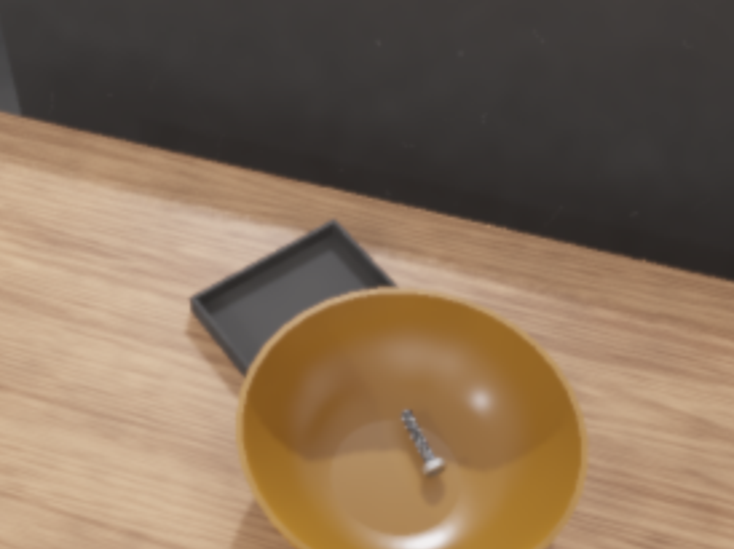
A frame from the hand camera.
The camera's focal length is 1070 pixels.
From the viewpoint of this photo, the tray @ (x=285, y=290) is 586 mm away.
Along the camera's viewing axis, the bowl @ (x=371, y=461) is 526 mm out.
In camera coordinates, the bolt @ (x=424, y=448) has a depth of 524 mm.
